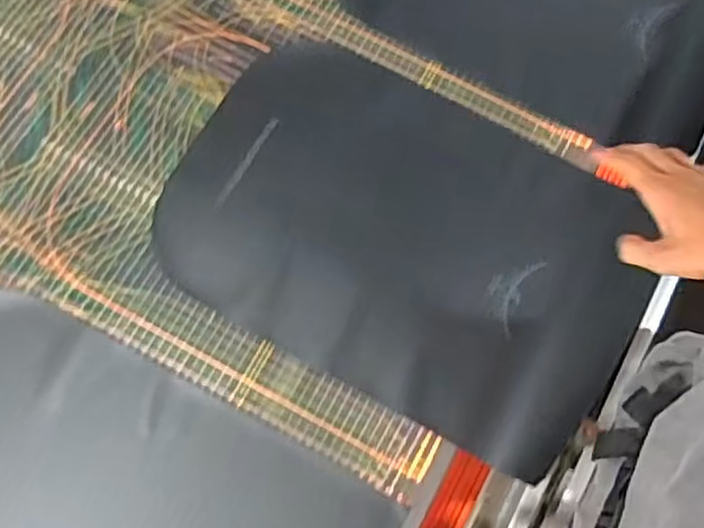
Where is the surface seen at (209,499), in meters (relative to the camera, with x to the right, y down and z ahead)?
(-0.130, 0.218, 0.711)

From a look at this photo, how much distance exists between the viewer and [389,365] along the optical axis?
747mm

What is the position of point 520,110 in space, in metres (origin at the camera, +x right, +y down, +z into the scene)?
(0.186, -0.169, 0.785)

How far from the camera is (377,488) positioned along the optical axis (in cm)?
70.3

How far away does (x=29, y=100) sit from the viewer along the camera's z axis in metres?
0.811

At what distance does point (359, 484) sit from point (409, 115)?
38.7 cm

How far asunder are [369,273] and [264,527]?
0.264 metres

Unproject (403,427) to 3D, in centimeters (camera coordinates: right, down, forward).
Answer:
(5.1, 15.7, 71.5)

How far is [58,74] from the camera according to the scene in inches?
32.37

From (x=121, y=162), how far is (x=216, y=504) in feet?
1.185

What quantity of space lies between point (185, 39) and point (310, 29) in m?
0.138

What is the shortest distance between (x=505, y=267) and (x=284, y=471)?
301mm

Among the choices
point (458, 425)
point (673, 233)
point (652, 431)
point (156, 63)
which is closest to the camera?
point (652, 431)

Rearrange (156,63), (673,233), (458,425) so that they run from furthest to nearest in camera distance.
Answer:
1. (156,63)
2. (458,425)
3. (673,233)

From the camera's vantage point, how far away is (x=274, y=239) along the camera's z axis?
0.775 m

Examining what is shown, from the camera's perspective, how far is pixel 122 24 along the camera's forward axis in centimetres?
83.3

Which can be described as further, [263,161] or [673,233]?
[263,161]

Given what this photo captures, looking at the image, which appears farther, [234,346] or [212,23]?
[212,23]

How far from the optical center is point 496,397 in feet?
2.432

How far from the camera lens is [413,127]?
2.606ft

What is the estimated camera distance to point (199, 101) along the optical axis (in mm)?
807

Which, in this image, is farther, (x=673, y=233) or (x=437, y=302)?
(x=437, y=302)

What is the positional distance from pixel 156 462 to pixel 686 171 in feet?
1.786
